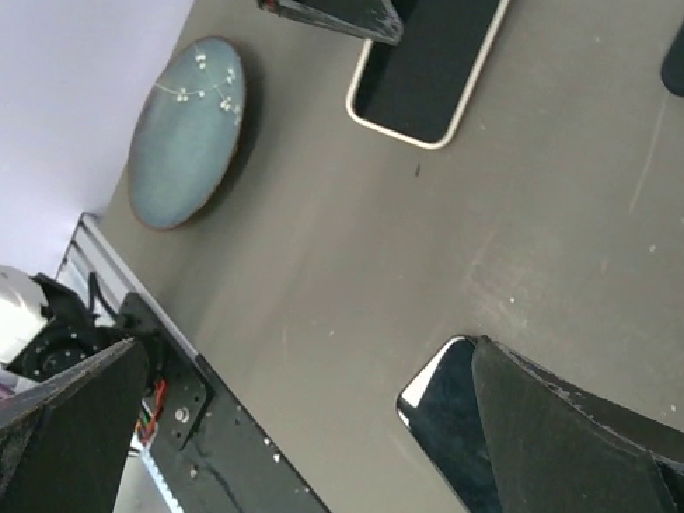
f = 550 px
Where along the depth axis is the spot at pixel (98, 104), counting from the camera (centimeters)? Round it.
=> 71 centimeters.
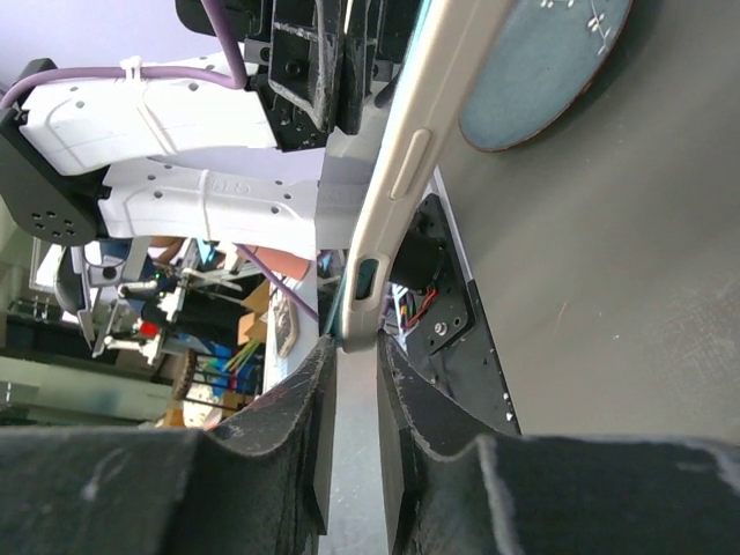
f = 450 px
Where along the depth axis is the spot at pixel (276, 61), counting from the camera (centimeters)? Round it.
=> 19 centimeters.
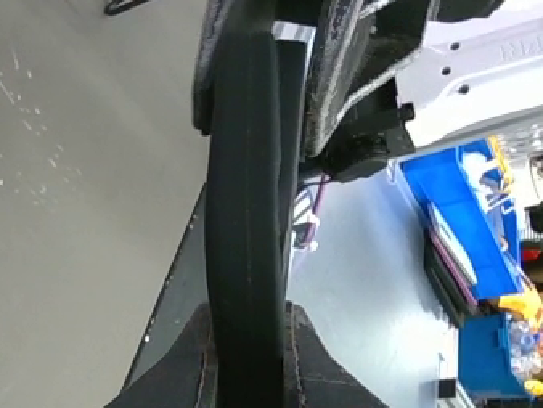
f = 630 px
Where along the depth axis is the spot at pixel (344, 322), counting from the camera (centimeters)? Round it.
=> 67 centimeters.
